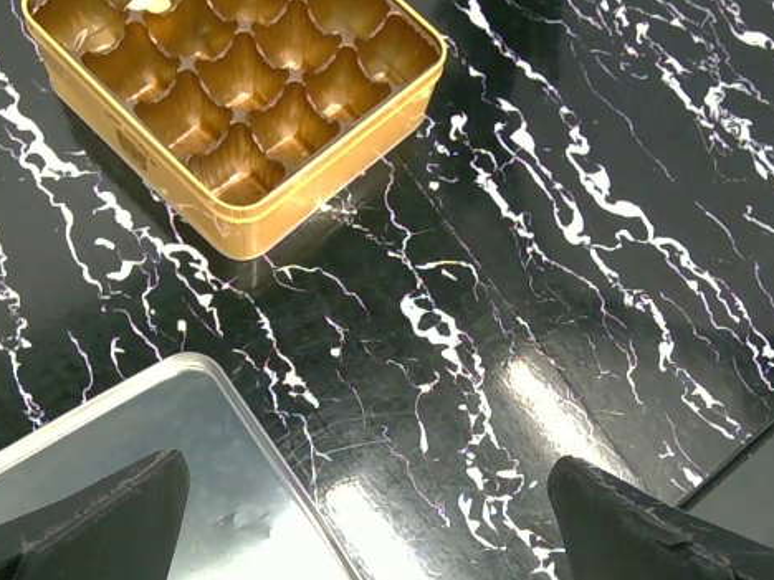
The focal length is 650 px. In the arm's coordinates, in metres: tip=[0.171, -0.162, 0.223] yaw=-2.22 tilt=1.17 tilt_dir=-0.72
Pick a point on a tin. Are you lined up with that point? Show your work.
Tin: at (235, 101)
Going straight down, the gripper lands at: (302, 534)
Gap right in the image: about -0.055 m
Gap up in the image: about 0.256 m
Image right, in the arm's axes = (cos(yaw), sin(yaw)) = (cos(-2.22), sin(-2.22)) = (-0.605, -0.797)
Image up, in the arm's axes = (-sin(yaw), cos(yaw)) = (0.797, -0.605)
Move = gap right * image right + gap up * image up = -0.055 * (-0.605, -0.797) + 0.256 * (0.797, -0.605) = (0.237, -0.111) m
Target = tip + move = (0.171, -0.162) + (0.237, -0.111) = (0.408, -0.273) m
Distance to move = sqrt(0.237^2 + (-0.111)^2) = 0.262 m
Lined up (within 0.02 m)? 0.262 >= 0.02, so no
